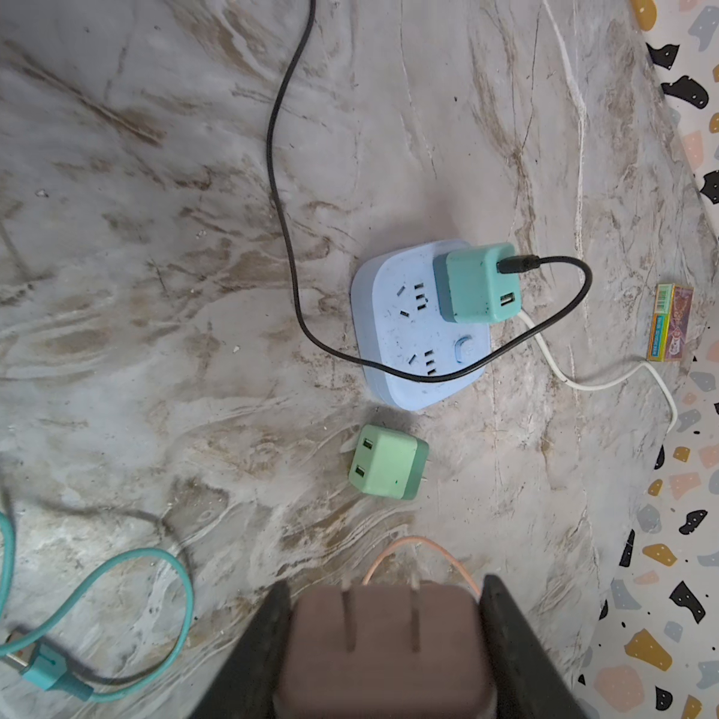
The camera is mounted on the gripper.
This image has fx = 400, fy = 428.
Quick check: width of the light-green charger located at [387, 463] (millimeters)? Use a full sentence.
The width across the light-green charger located at [387, 463] works out to 50mm.
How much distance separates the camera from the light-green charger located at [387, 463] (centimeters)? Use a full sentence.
The light-green charger located at [387, 463] lies at roughly 26.8cm from the camera.
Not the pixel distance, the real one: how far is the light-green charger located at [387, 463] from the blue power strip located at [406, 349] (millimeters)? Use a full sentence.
The straight-line distance between the light-green charger located at [387, 463] and the blue power strip located at [406, 349] is 72mm.
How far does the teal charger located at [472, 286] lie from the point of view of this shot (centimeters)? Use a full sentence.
The depth of the teal charger located at [472, 286] is 23.4cm.
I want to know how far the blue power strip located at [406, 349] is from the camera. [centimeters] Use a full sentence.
The distance from the camera to the blue power strip located at [406, 349] is 25.6cm.
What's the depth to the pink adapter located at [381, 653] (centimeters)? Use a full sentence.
Along the camera's viewing axis, the pink adapter located at [381, 653] is 7.5cm out.
